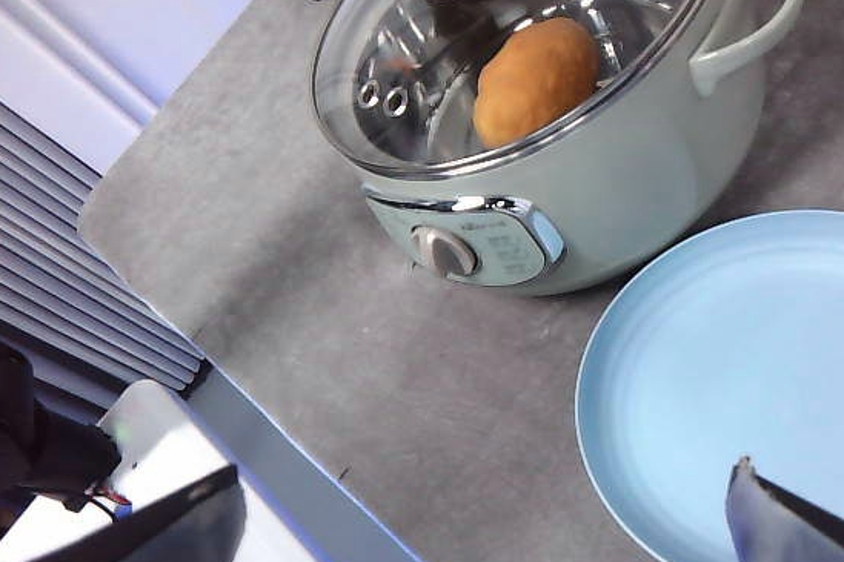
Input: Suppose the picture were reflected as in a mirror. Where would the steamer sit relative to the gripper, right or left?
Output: Left.
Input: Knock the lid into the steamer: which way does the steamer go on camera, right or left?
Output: Right.
